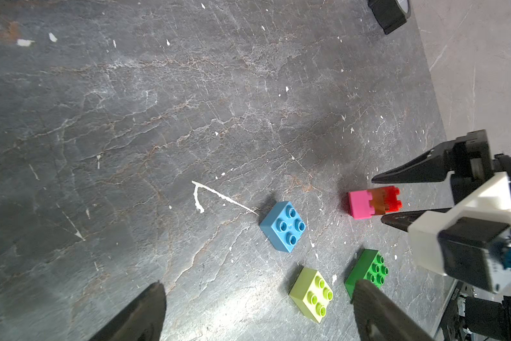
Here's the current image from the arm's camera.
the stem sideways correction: right by 14 centimeters
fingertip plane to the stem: 17 centimeters
